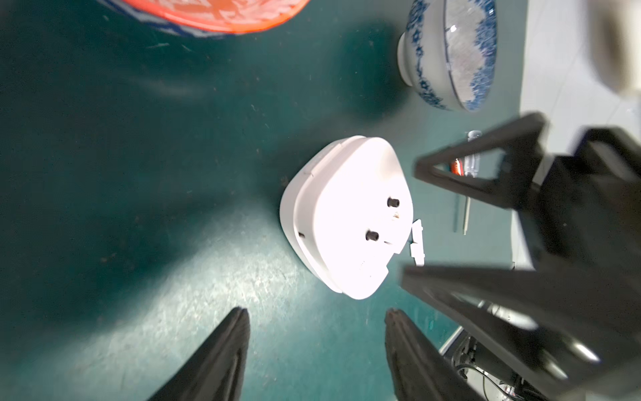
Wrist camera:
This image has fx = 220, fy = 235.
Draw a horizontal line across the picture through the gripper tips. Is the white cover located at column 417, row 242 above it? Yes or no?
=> Yes.
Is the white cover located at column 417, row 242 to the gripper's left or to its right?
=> Right.
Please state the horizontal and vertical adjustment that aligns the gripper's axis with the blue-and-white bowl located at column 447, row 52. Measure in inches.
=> Shift 3.5 inches right and 3.9 inches up.
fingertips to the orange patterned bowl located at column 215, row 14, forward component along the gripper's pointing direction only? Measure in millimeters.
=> The orange patterned bowl located at column 215, row 14: 27 millimeters.
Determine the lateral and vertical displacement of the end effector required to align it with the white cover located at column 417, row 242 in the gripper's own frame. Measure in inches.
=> You'd move 4.5 inches right and 2.9 inches down.
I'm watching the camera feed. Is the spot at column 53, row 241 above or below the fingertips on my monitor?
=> The spot at column 53, row 241 appears above the fingertips in the photo.
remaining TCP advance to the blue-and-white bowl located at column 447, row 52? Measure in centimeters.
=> The blue-and-white bowl located at column 447, row 52: 11.6 centimeters.
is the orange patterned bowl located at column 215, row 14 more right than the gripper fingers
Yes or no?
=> No
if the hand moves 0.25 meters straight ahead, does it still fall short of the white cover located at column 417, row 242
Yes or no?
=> No
